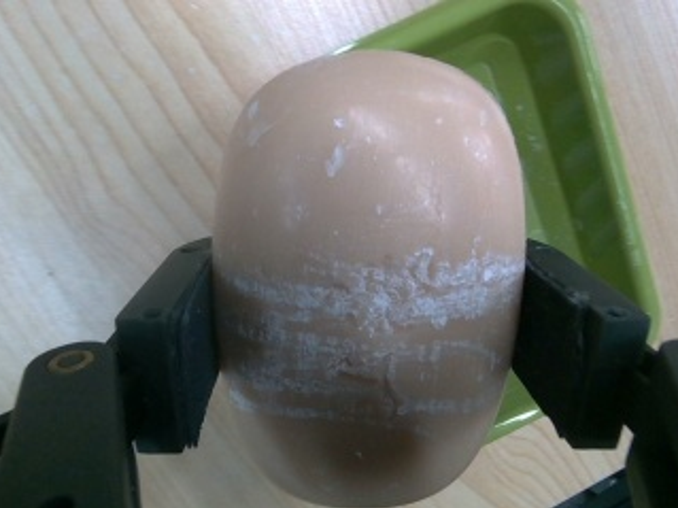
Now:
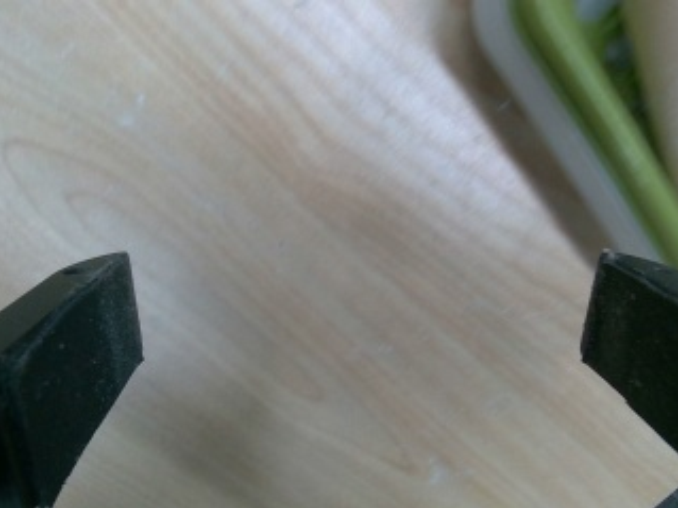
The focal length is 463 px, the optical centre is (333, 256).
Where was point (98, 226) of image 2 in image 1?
out of view
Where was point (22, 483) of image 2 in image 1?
on the gripper
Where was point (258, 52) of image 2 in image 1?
[70, 105]
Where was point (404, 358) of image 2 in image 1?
hidden
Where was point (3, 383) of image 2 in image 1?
on the gripper
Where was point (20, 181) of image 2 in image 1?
out of view
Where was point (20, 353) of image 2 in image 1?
on the gripper
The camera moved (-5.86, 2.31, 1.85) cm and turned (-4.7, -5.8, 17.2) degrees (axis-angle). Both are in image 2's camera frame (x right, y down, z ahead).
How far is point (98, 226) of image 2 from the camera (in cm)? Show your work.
Same point in image 1: out of view, so can't triangulate
Estimated depth ~ 13.9 cm
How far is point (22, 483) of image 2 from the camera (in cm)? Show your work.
Same point in image 1: it moves with the camera, so can't triangulate
Estimated depth ~ 5.9 cm
